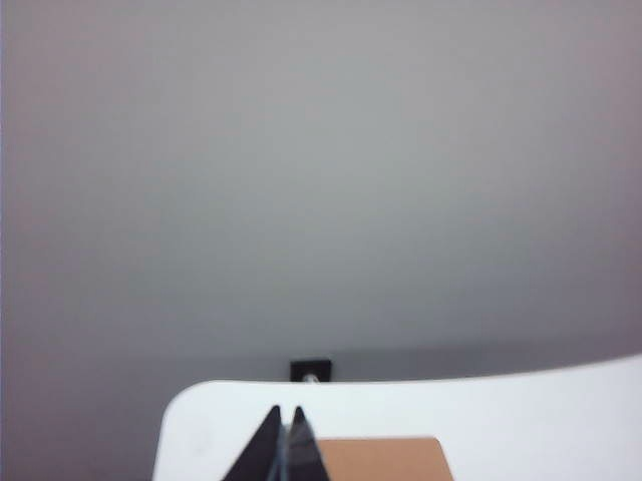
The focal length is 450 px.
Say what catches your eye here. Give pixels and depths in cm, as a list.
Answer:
- notebook [391, 460]: 43.0 cm
- small dark wall socket [309, 372]: 94.6 cm

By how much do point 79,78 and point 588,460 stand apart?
30.98 inches

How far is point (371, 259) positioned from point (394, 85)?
0.31 metres

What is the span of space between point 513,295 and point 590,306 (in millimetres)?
191

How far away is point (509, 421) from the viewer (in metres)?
0.49

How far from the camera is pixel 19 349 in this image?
836mm

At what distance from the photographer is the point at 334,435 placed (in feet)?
1.49

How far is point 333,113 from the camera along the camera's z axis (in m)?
0.73

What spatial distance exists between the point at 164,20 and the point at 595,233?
856 millimetres

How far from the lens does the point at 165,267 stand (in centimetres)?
80.1

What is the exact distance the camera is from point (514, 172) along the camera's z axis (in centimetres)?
82.3

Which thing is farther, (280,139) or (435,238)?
(435,238)

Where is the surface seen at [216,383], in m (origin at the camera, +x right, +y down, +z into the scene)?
(-0.126, 0.157, 0.506)

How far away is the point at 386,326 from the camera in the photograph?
3.058 feet

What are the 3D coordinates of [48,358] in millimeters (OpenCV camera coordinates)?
(-525, 218, 855)

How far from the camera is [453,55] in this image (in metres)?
0.72

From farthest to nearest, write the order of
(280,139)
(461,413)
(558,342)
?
(558,342), (280,139), (461,413)

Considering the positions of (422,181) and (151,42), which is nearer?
(151,42)
